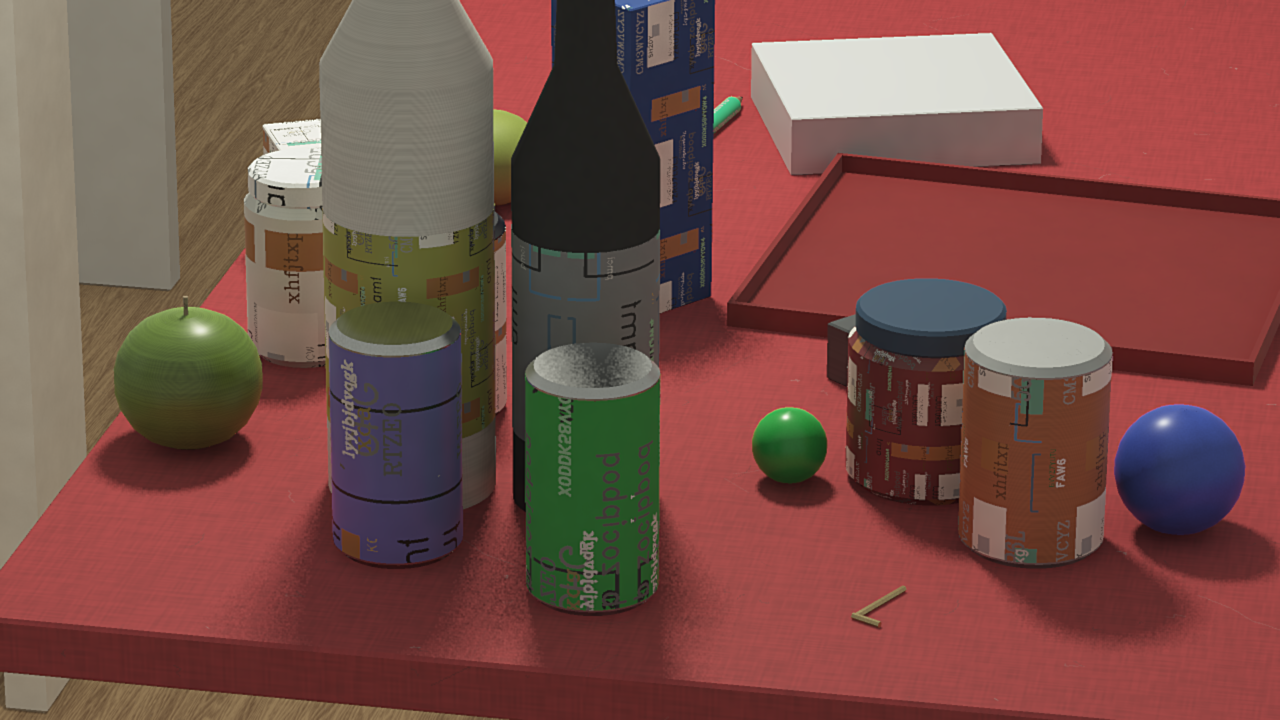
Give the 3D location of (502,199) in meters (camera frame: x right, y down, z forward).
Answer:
(-0.083, -0.097, 2.782)

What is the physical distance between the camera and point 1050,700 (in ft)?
7.176

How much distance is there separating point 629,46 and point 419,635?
0.451 metres

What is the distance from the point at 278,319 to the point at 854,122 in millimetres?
463

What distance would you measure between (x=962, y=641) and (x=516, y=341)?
28.7 centimetres

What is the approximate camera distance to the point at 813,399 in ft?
8.281

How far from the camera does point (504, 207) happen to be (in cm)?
279.7

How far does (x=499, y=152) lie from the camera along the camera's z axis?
9.076 ft

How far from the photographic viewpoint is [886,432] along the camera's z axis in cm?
238.0

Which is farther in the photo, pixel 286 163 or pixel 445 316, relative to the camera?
pixel 286 163

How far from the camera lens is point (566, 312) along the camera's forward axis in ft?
7.629

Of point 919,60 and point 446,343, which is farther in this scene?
point 919,60

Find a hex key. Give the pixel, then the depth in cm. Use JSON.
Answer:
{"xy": [874, 606], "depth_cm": 227.7}

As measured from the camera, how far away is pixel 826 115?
284.2cm

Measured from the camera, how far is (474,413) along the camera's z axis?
7.783ft

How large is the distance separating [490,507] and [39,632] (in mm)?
259

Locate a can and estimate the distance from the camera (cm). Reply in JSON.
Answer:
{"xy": [592, 478], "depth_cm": 223.7}

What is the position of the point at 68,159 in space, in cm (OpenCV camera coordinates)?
(-49.0, -17.2, 394.8)

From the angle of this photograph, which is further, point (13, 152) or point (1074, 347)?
point (13, 152)
